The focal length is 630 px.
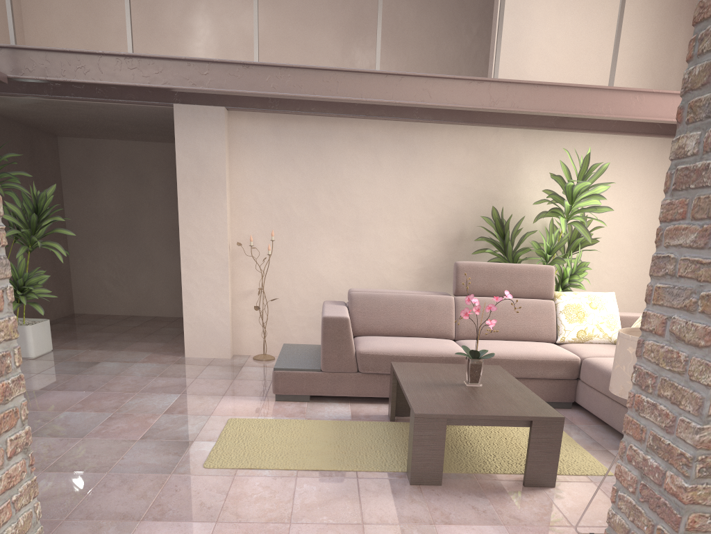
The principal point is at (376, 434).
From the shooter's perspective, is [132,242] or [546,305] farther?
[132,242]

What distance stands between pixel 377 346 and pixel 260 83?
210 centimetres

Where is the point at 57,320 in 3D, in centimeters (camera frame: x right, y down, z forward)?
(-367, -132, 724)

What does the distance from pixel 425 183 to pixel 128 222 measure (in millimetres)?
4069

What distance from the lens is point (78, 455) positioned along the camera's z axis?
313 centimetres

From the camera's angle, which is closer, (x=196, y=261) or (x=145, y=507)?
(x=145, y=507)

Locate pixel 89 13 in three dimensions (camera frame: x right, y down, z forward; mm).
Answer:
(-2937, -4312, 6442)

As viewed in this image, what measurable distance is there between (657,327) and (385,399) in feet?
9.24

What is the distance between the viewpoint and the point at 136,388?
4.45 meters

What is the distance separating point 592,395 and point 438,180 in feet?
8.22

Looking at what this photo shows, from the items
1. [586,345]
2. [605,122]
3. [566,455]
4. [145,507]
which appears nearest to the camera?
[145,507]

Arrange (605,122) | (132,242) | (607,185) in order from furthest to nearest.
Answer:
(132,242) → (605,122) → (607,185)

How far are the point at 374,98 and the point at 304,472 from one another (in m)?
3.07

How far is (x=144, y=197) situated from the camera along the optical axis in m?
7.54

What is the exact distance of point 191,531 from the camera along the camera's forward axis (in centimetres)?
240

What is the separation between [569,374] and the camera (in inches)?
171

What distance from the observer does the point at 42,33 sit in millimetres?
6464

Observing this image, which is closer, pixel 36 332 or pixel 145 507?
pixel 145 507

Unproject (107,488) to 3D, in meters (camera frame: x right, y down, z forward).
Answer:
(-1.18, 0.23, 2.76)

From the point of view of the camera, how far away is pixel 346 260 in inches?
221

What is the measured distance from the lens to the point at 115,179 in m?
7.47

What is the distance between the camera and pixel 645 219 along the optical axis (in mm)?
5678

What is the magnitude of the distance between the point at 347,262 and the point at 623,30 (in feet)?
9.84
